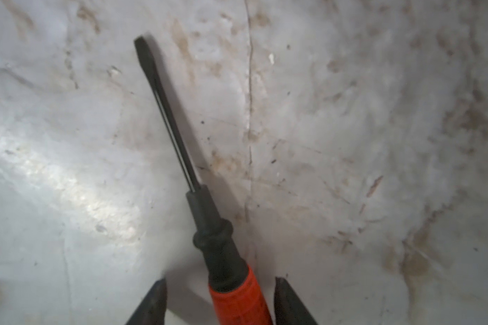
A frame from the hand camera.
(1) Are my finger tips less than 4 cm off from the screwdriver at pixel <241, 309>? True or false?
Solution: true
